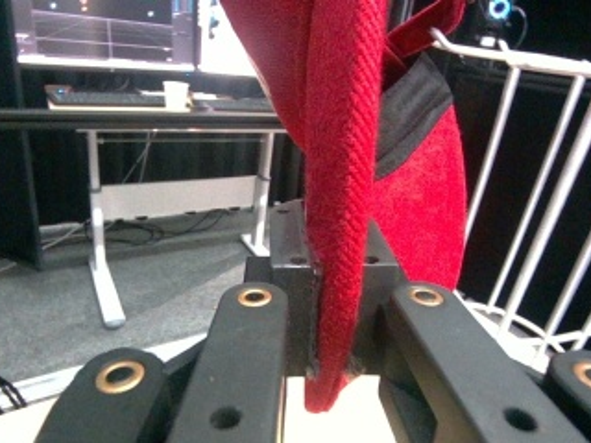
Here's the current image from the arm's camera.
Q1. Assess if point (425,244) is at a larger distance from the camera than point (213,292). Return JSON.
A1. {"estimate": false}

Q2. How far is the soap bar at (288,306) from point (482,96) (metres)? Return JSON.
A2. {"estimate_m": null}

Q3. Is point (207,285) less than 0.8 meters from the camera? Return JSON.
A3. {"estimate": false}

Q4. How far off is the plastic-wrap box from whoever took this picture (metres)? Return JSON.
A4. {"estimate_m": null}

